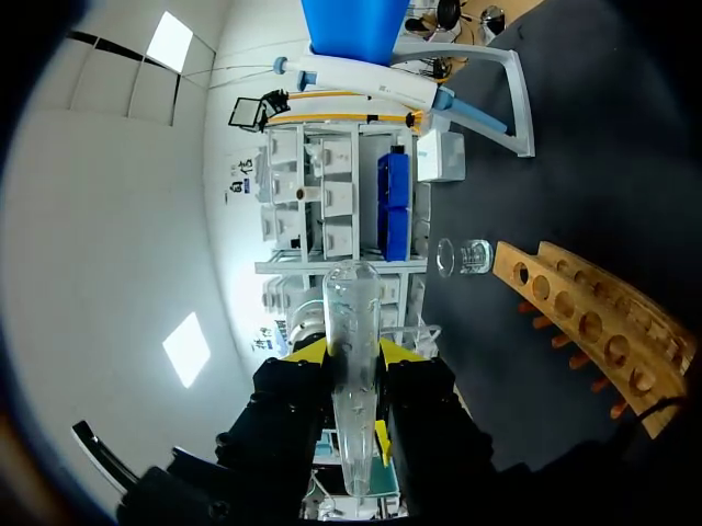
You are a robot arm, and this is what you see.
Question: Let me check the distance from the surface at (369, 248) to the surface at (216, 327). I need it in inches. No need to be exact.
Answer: 81 in

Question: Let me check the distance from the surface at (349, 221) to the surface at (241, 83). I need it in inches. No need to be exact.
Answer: 80 in

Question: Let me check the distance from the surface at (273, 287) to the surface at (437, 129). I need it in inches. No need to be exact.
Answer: 77 in

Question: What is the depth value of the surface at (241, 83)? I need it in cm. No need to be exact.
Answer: 178 cm

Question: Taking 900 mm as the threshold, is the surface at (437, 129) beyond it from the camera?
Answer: Nope

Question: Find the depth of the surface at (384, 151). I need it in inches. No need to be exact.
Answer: 83 in

